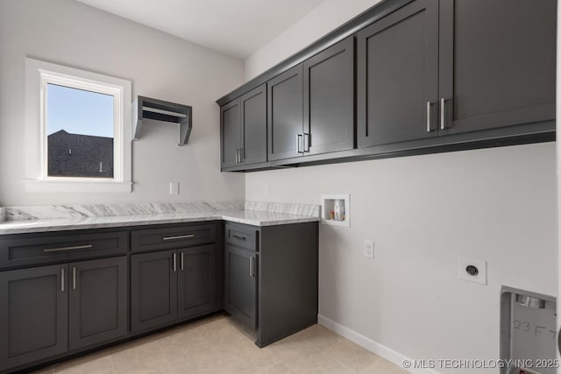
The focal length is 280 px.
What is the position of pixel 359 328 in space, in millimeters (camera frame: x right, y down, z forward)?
(605, 1076, 2146)

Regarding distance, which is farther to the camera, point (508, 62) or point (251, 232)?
point (251, 232)

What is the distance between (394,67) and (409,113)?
299 millimetres

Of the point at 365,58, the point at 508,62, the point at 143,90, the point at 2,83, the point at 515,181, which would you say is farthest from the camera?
the point at 143,90

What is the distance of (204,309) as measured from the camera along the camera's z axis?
249 cm

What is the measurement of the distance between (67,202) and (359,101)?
247cm

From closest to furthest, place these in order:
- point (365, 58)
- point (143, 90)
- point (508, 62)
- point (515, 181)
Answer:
point (508, 62) < point (515, 181) < point (365, 58) < point (143, 90)

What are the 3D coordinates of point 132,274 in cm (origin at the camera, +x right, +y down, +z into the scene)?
(-112, 67, 214)

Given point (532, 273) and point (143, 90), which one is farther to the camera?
point (143, 90)

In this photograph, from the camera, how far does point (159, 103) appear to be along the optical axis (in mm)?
2633

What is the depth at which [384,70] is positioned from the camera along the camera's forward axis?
164 cm

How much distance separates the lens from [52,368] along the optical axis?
186cm

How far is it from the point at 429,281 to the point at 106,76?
10.1 ft

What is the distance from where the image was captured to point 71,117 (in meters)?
2.50

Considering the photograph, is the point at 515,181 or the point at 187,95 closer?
the point at 515,181

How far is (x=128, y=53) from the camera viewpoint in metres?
2.69

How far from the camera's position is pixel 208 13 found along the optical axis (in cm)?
258

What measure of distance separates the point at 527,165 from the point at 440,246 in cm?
61

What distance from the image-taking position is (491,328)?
147 cm

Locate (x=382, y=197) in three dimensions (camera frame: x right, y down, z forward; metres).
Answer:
(0.72, 0.07, 1.99)

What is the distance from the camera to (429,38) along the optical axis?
1.42 meters

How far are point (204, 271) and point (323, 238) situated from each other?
1083 mm

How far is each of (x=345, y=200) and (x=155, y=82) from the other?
2.20 metres
